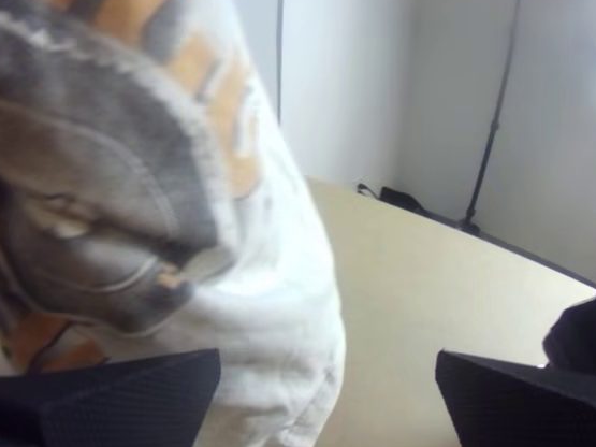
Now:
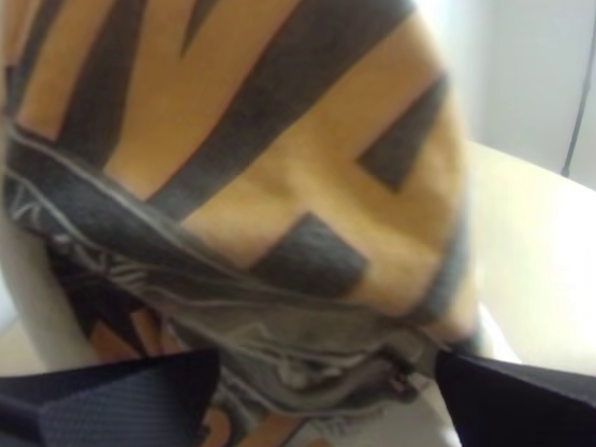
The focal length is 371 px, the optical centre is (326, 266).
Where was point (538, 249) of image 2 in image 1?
[400, 307]
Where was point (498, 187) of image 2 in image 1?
[368, 240]
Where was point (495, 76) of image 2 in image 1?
[407, 115]
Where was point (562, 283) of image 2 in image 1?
[422, 343]
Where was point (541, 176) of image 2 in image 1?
[420, 226]
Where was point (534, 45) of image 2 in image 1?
[448, 83]
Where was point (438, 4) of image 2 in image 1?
[348, 44]
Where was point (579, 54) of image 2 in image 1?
[494, 91]
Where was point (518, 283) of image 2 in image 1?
[371, 345]
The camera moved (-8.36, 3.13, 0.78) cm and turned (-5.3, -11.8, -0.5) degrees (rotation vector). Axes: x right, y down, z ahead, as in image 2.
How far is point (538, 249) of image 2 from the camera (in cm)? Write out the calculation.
Same point in image 1: (400, 307)
Lens distortion: too large to triangulate
Depth ≈ 39.9 cm
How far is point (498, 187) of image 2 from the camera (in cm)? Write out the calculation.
Same point in image 1: (368, 240)
Lens distortion: too large to triangulate
Depth ≈ 49.2 cm
